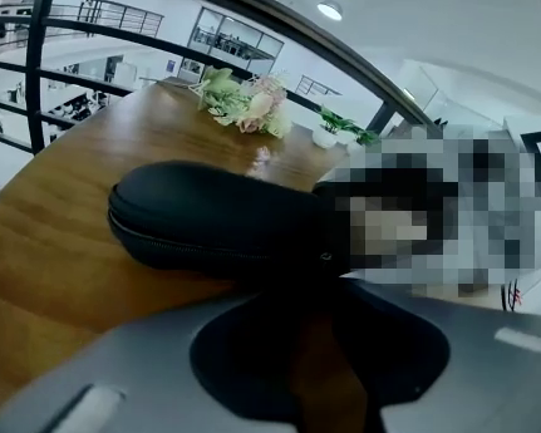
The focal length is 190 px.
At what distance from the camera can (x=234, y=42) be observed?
148.79 inches

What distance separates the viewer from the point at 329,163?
0.355 metres

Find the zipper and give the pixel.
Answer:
(170, 246)

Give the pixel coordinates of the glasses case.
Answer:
[212,213]

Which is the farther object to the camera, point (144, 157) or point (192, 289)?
point (144, 157)

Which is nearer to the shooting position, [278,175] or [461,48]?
[278,175]

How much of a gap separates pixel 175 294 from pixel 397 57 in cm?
369.2

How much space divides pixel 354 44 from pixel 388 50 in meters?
0.907

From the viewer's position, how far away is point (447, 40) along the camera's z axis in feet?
3.381

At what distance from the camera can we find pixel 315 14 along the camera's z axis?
262.8 centimetres

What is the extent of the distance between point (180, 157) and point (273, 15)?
0.487 meters

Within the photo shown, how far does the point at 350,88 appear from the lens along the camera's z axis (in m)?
2.964

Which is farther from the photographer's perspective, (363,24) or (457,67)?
(363,24)

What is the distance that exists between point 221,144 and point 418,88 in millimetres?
4177

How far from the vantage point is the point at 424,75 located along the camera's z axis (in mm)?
2110

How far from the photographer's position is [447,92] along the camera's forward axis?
2165mm

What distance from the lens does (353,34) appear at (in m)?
2.384

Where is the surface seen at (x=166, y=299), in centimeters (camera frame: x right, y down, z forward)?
(-6.0, 4.8, 10.5)

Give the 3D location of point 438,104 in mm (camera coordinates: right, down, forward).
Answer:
(3367, -2244, 2470)
